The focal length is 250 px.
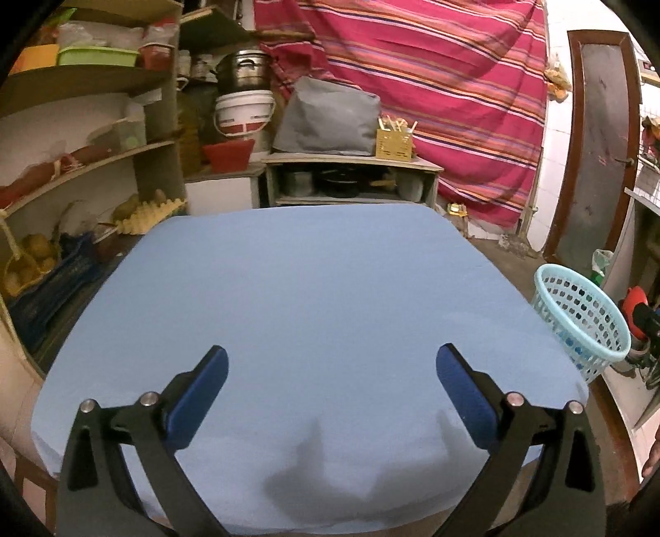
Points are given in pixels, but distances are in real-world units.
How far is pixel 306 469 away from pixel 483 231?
1.894 m

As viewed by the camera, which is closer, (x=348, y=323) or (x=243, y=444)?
(x=243, y=444)

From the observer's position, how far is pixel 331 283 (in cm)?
35.3

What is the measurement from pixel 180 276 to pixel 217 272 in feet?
0.221

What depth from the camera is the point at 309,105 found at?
0.938 m

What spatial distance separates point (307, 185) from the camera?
112.6 cm

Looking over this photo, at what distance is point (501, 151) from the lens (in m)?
1.224

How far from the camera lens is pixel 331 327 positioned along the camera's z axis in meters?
0.284

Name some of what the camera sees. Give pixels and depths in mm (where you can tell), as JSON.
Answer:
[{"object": "bare blue table", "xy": [322, 285], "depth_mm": 348}, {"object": "basket", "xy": [578, 318]}]

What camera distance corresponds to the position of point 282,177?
1.111 metres

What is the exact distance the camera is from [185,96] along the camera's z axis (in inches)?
31.80

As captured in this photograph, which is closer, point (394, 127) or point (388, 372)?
point (388, 372)

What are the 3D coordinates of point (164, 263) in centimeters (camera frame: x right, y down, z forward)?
(-30.5, -1.3, 39.3)

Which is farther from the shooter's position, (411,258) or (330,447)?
(411,258)

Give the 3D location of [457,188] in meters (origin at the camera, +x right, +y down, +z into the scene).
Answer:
(0.786, -0.516, 1.387)

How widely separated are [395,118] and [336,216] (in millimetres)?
951

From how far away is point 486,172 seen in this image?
1.318m

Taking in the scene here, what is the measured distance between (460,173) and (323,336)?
1492 mm
